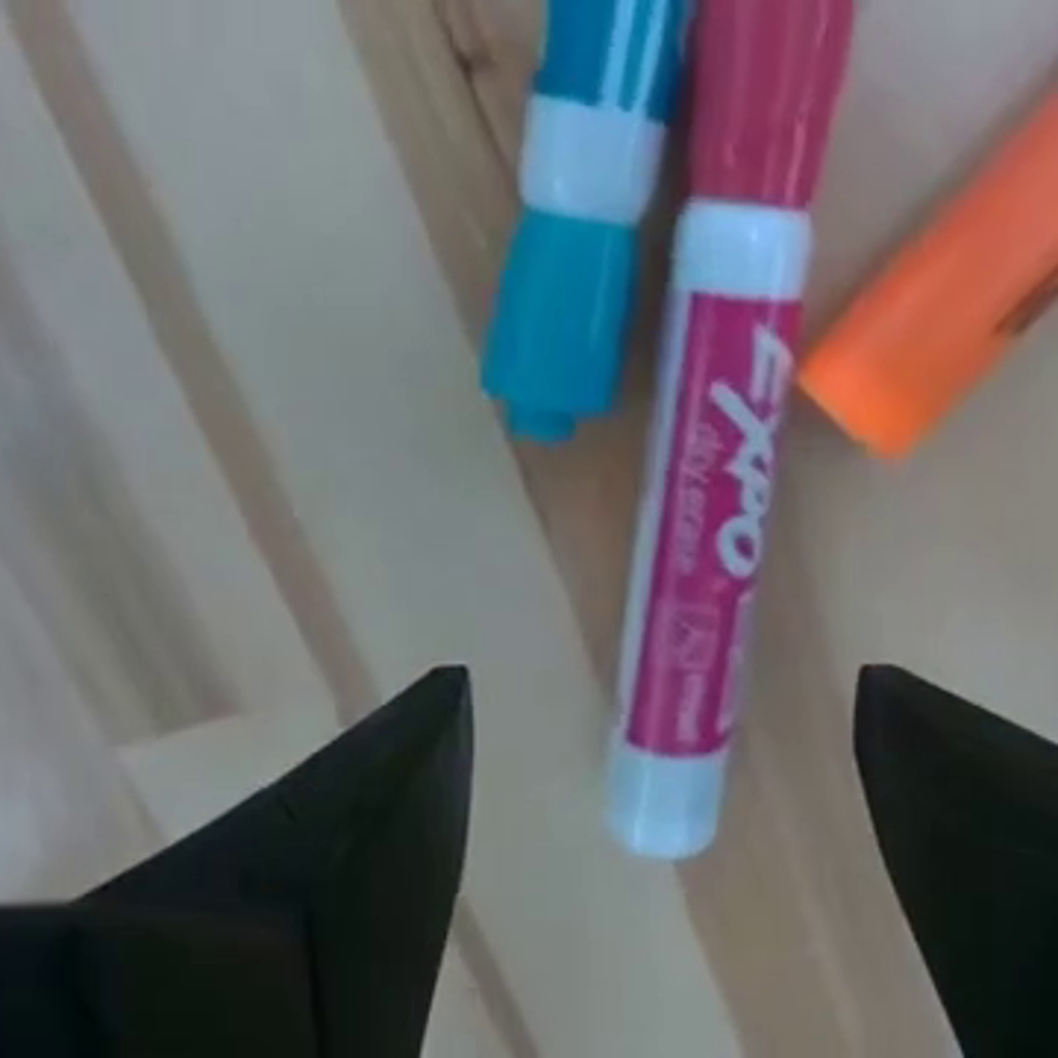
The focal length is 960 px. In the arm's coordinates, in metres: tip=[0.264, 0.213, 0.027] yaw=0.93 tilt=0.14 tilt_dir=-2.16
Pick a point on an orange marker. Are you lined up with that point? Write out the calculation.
Orange marker: at (1041, 218)
Going straight down, the gripper lands at: (673, 624)
Error right in the picture ≈ 0.040 m
Error up in the picture ≈ 0.052 m
Picture right, in the arm's axes = (cos(yaw), sin(yaw)) = (cos(0.93), sin(0.93)) = (0.598, 0.802)
Picture up, in the arm's axes = (-sin(yaw), cos(yaw)) = (-0.802, 0.598)
Move = error right * picture right + error up * picture up = 0.040 * (0.598, 0.802) + 0.052 * (-0.802, 0.598) = (-0.018, 0.063) m
Goal = tip + move = (0.264, 0.213) + (-0.018, 0.063) = (0.246, 0.276) m
Length of the move = sqrt((-0.018)^2 + 0.063^2) = 0.066 m
Lined up (within 0.02 m)? 0.066 >= 0.02, so no
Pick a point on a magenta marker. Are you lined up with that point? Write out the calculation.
Magenta marker: at (718, 504)
Going straight down, the gripper lands at: (673, 624)
Error right in the picture ≈ 0.005 m
Error up in the picture ≈ 0.017 m
Picture right, in the arm's axes = (cos(yaw), sin(yaw)) = (cos(0.93), sin(0.93)) = (0.598, 0.802)
Picture up, in the arm's axes = (-sin(yaw), cos(yaw)) = (-0.802, 0.598)
Move = error right * picture right + error up * picture up = 0.005 * (0.598, 0.802) + 0.017 * (-0.802, 0.598) = (-0.011, 0.014) m
Goal = tip + move = (0.264, 0.213) + (-0.011, 0.014) = (0.253, 0.227) m
Length of the move = sqrt((-0.011)^2 + 0.014^2) = 0.018 m
Lined up (within 0.02 m)? 0.018 < 0.02, so yes
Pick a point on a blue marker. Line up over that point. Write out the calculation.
Blue marker: at (586, 177)
Going straight down, the gripper lands at: (673, 624)
Error right in the picture ≈ -0.012 m
Error up in the picture ≈ 0.056 m
Picture right, in the arm's axes = (cos(yaw), sin(yaw)) = (cos(0.93), sin(0.93)) = (0.598, 0.802)
Picture up, in the arm's axes = (-sin(yaw), cos(yaw)) = (-0.802, 0.598)
Move = error right * picture right + error up * picture up = -0.012 * (0.598, 0.802) + 0.056 * (-0.802, 0.598) = (-0.052, 0.024) m
Goal = tip + move = (0.264, 0.213) + (-0.052, 0.024) = (0.212, 0.237) m
Length of the move = sqrt((-0.052)^2 + 0.024^2) = 0.057 m
Already lined up (within 0.02 m)? 0.057 >= 0.02, so no
